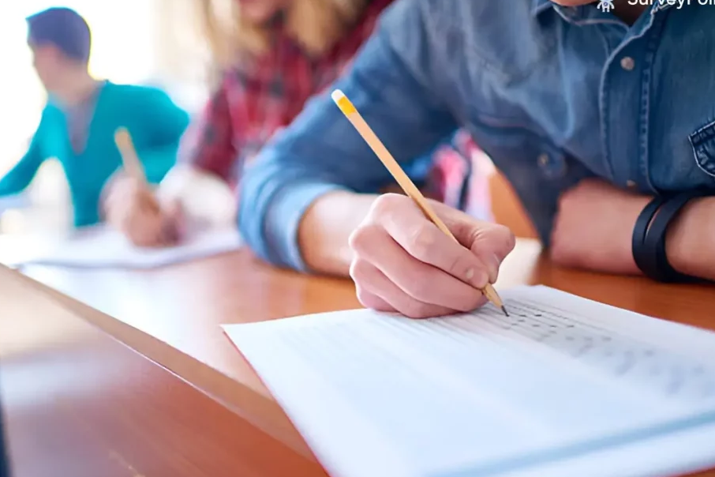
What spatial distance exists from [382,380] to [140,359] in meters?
0.21

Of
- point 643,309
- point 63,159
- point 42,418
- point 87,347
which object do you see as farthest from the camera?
point 63,159

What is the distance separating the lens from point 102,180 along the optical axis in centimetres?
130

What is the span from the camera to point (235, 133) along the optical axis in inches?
44.1

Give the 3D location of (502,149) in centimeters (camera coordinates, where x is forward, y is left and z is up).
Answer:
(62, -14, 8)

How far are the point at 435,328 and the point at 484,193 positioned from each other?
21.9 inches

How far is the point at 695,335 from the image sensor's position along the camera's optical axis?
32 centimetres

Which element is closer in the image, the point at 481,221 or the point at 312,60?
the point at 481,221

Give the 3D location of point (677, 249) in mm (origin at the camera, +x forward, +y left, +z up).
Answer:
(438, -216, -8)

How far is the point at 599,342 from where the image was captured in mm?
312

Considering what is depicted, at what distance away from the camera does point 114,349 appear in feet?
1.54

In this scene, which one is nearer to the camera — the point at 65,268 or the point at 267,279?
the point at 267,279

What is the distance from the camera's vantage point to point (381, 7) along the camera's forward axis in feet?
2.95

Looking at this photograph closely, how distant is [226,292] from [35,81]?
117cm

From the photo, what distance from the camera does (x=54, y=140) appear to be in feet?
4.46

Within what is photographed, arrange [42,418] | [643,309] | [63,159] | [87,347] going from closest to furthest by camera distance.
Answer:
[643,309], [87,347], [42,418], [63,159]

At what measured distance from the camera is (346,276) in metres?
0.53

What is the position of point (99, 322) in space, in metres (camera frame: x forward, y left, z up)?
(0.49, 0.19, -0.06)

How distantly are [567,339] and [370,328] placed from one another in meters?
0.11

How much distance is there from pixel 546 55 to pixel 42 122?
1.20 meters

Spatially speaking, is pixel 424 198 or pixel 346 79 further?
pixel 346 79

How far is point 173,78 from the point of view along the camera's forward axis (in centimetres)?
170

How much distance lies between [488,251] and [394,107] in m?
0.33
